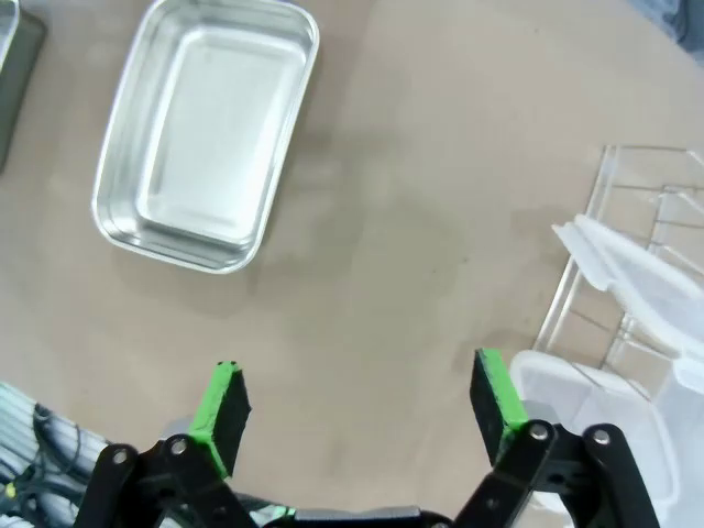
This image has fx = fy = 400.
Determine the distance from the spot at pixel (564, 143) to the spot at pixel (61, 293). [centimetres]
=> Around 46.7 cm.
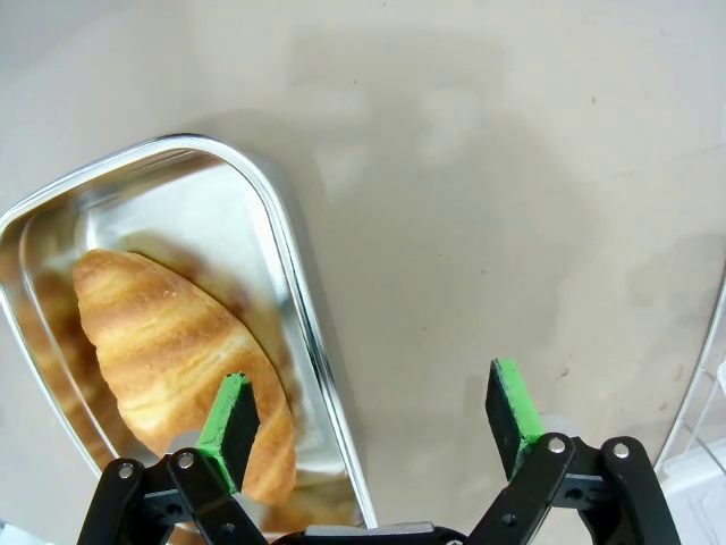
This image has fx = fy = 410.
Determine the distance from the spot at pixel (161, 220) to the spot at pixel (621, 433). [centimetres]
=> Around 26.1 cm.
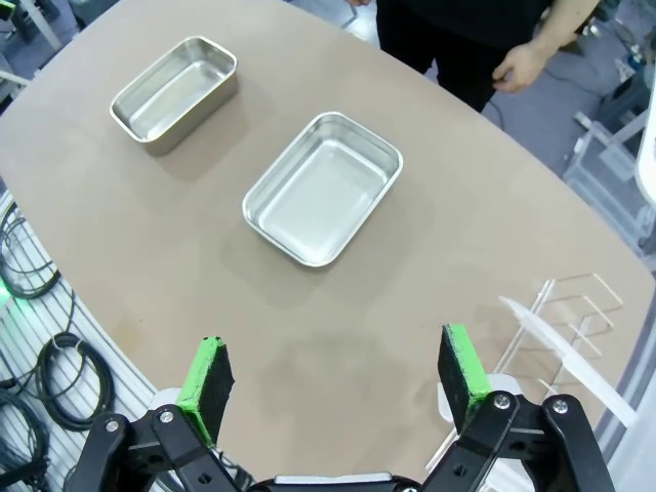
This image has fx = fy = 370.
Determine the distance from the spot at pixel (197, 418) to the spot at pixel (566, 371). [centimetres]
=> Around 50.9 cm.
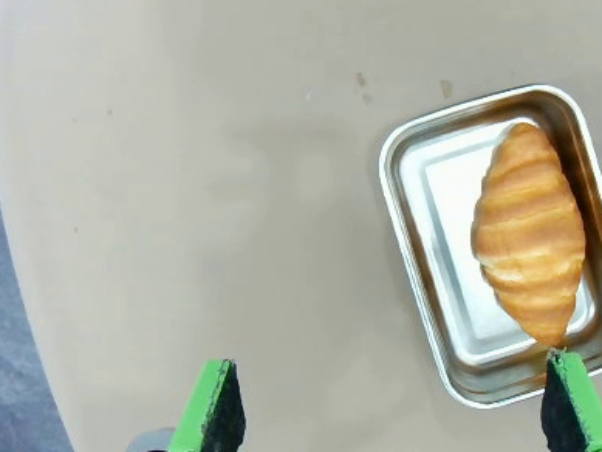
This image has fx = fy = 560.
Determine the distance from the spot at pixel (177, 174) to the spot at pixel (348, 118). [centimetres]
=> Around 12.9 cm.
